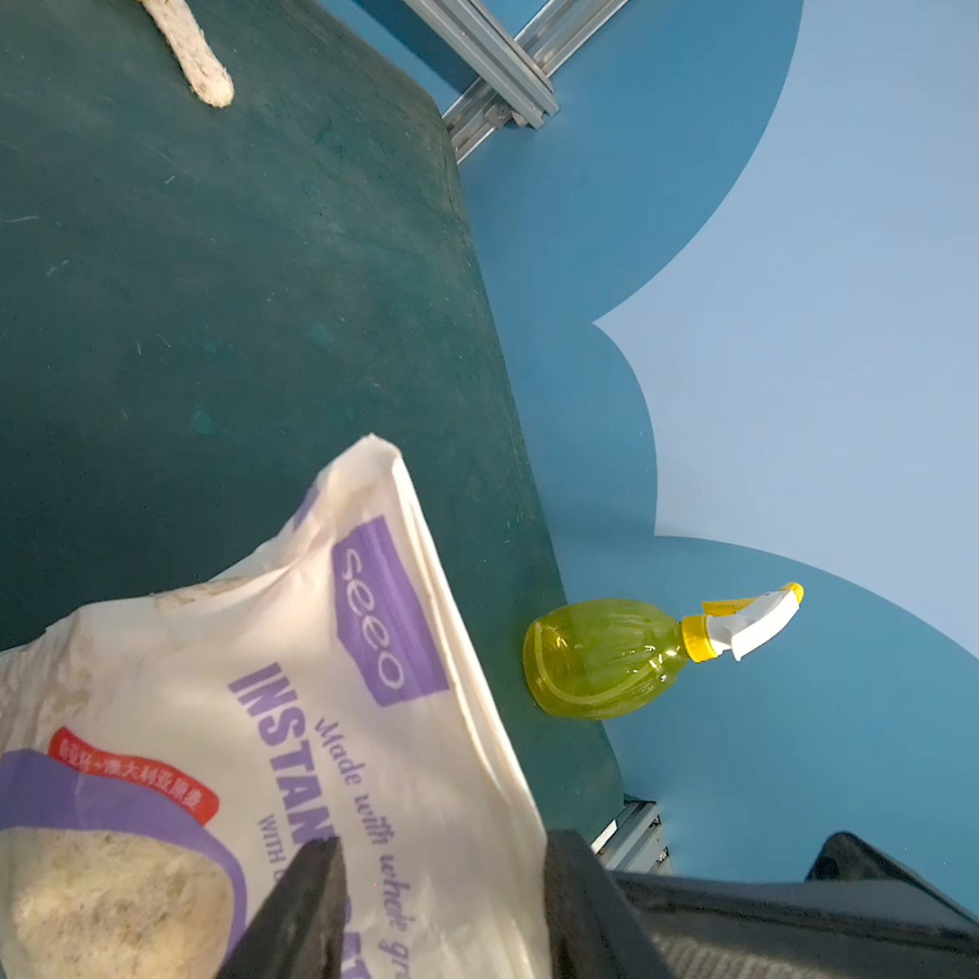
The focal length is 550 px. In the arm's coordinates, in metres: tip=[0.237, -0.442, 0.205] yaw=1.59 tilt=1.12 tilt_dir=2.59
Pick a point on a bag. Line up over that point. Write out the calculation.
Bag: at (257, 711)
Going straight down, the gripper lands at: (334, 824)
Gap right in the picture ≈ -0.012 m
Gap up in the picture ≈ 0.021 m
Picture right, in the arm's axes = (cos(yaw), sin(yaw)) = (cos(1.59), sin(1.59)) = (-0.019, 1.000)
Picture up, in the arm's axes = (-sin(yaw), cos(yaw)) = (-1.000, -0.019)
Move = gap right × picture right + gap up × picture up = -0.012 × (-0.019, 1.000) + 0.021 × (-1.000, -0.019) = (-0.021, -0.012) m
Goal = tip + move = (0.237, -0.442) + (-0.021, -0.012) = (0.216, -0.454) m
Distance to move = √((-0.021)² + (-0.012)²) = 0.024 m
Lined up already (within 0.02 m)? 0.024 ≥ 0.02, so no
